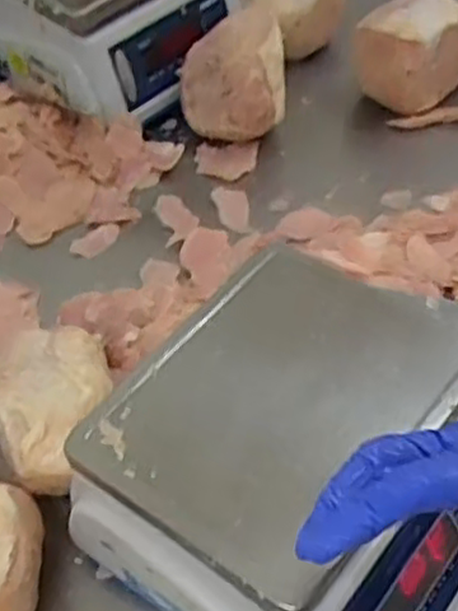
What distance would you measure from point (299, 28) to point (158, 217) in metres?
0.32

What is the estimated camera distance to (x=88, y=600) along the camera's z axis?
0.55m

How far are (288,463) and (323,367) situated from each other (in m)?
0.08

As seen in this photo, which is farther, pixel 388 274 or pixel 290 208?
pixel 290 208

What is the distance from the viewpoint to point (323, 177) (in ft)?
2.76

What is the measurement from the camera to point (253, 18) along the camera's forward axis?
0.84 metres

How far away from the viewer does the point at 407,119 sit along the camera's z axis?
901mm

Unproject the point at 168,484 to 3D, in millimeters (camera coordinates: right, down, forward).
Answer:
(-33, 99, 440)

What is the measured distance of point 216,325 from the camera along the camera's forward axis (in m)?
0.52

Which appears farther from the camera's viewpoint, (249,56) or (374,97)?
(374,97)

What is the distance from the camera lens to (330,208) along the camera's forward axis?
81.3cm

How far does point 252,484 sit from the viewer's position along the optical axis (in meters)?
0.44

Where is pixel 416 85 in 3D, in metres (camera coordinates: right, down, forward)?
(0.201, -0.233, 0.882)

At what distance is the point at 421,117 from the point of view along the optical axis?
0.90 meters

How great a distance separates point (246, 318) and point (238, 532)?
5.95 inches

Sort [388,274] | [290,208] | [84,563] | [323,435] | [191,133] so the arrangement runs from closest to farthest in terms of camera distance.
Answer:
[323,435] → [84,563] → [388,274] → [290,208] → [191,133]

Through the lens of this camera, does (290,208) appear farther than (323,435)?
Yes

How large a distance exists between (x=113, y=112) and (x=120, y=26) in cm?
8.5

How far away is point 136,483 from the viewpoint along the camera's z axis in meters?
0.44

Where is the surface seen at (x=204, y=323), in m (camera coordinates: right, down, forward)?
(-0.016, 0.012, 0.518)

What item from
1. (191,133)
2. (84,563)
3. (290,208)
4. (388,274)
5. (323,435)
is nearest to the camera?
(323,435)

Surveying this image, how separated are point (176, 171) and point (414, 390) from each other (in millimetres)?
467

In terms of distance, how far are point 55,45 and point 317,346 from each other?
0.51 m
